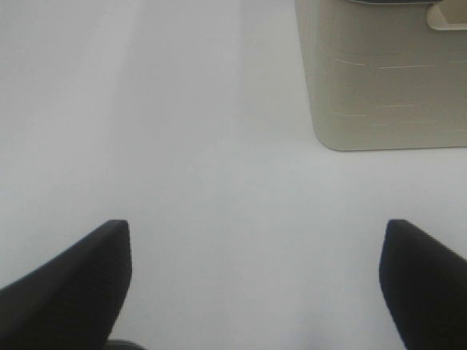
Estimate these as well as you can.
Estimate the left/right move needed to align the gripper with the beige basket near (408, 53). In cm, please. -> The left-right offset of the beige basket with respect to the end effector is 13.5 cm to the right.
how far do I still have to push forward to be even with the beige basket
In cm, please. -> The axial distance from the jaws to the beige basket is 24.4 cm.
